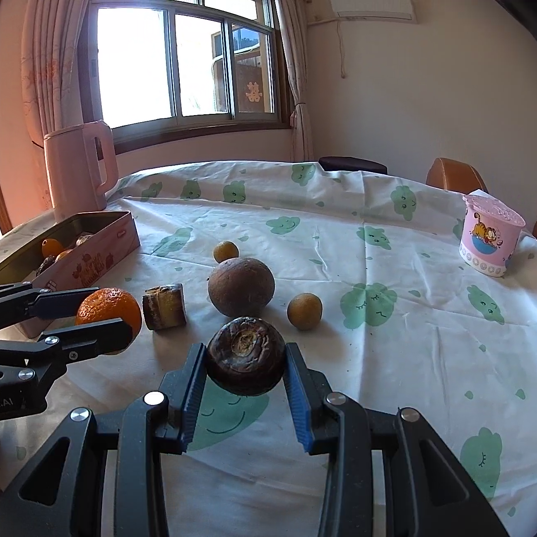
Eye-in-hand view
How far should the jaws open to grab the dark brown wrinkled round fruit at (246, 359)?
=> about 35 mm
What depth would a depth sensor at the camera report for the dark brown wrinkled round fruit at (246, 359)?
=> about 105 mm
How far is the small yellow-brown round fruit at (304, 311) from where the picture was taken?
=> about 173 mm
